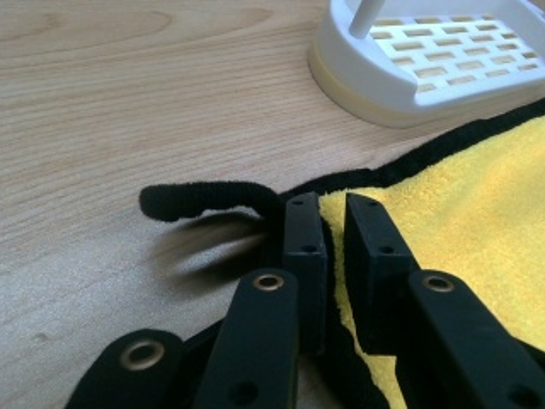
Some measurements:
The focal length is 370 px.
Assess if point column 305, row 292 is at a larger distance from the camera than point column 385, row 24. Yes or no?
no
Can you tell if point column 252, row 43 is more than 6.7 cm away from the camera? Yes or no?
yes
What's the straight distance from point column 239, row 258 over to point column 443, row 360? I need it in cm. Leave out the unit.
6.7
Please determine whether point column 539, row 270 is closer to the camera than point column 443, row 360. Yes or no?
no
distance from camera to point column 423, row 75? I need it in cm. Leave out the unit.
16.7
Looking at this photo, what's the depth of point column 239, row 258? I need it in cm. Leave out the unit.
11.0
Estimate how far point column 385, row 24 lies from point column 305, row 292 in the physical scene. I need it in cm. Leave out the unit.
15.8
